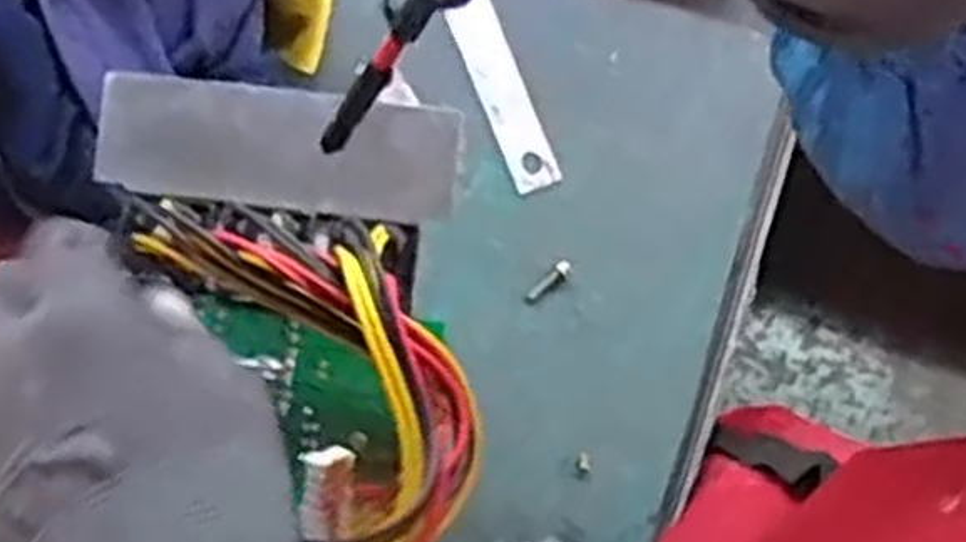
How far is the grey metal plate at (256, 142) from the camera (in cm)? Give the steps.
Edges: (98, 128), (458, 170)
Actual size ≈ 12.5 cm
Apparent size = √((458 - 98)² + (170 - 128)²) = 362 px
Focal length ≈ 1280 px
Distance = focal length × actual size / apparent size = 1280 × 12.5 / 362 = 44.2 cm
